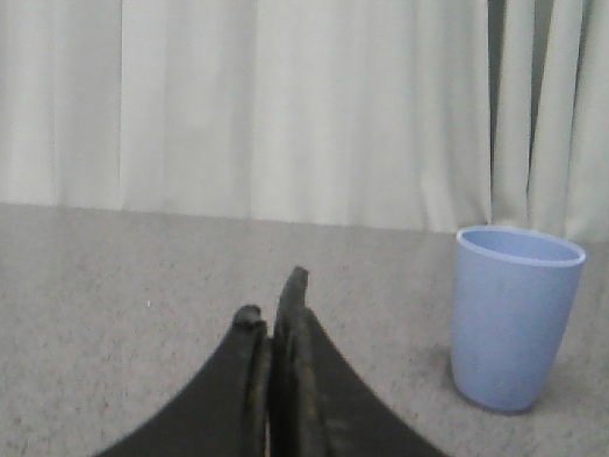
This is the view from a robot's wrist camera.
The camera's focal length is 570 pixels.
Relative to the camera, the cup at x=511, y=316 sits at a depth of 36 cm.
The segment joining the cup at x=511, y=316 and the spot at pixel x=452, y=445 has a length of 9 cm.
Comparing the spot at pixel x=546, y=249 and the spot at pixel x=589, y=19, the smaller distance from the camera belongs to the spot at pixel x=546, y=249.
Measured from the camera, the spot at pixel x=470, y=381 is 39 cm away.
